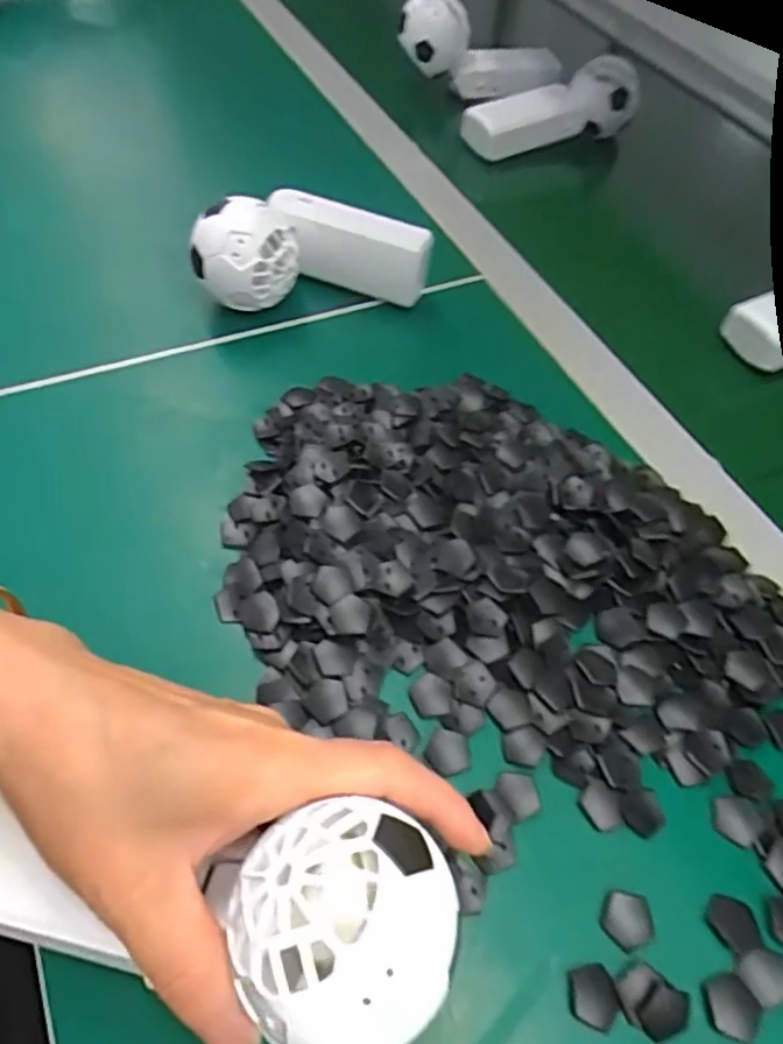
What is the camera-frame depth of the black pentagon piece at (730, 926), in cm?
24.3
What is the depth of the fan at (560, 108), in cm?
58.9
